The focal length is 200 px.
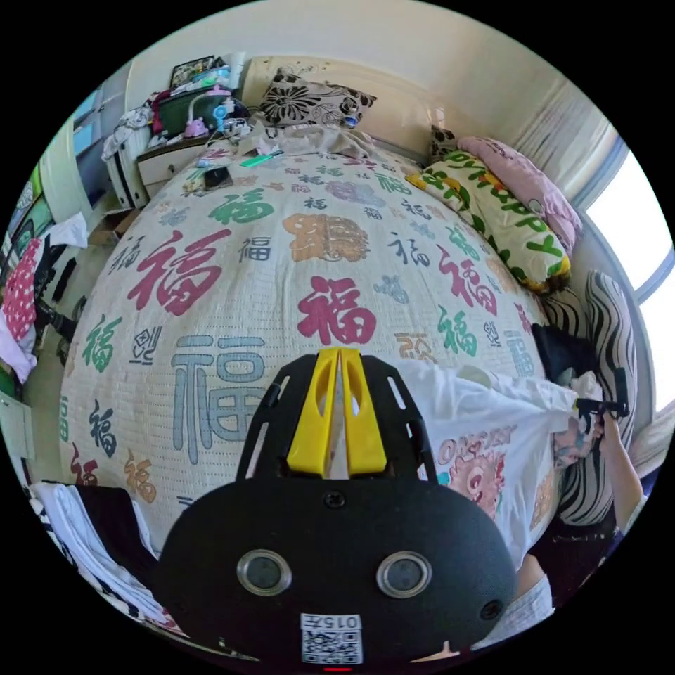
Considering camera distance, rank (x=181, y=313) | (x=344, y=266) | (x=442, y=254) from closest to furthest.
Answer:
(x=181, y=313) → (x=344, y=266) → (x=442, y=254)

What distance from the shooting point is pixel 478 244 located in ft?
2.35

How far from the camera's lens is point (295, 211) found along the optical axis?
459 mm

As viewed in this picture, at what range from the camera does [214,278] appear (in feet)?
1.06

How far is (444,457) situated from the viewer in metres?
0.29

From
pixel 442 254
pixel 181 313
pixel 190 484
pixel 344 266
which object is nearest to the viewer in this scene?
pixel 190 484

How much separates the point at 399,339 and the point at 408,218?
1.641 ft

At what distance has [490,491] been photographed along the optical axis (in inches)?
11.08

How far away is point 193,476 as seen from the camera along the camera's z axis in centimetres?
19.6

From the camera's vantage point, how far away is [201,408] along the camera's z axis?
0.784 ft

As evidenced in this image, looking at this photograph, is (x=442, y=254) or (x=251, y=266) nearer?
(x=251, y=266)

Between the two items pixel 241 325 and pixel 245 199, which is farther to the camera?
pixel 245 199

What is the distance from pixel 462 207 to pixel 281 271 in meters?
1.05

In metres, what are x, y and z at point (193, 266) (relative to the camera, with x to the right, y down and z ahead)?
(-0.304, -0.158, 0.325)

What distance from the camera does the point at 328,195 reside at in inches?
21.15

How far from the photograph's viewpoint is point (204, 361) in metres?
0.27

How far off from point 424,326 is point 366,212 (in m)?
0.41

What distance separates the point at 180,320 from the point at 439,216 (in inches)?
38.03

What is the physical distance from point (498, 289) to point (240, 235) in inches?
33.72

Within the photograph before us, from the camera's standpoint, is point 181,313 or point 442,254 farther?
point 442,254

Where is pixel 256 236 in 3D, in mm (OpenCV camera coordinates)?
(-191, -241, 387)

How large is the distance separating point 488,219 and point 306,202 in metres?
0.94

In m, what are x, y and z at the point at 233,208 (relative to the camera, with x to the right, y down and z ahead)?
(-0.290, -0.365, 0.416)
